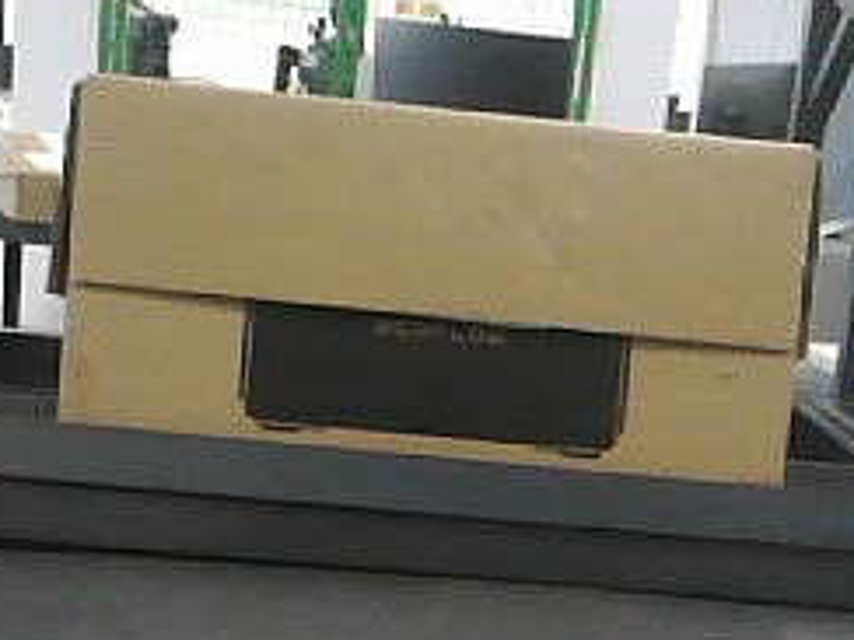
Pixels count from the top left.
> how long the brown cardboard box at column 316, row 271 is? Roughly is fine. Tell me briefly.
About 18 in, I think.
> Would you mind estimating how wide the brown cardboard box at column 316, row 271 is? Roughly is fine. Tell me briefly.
The brown cardboard box at column 316, row 271: about 8 in.
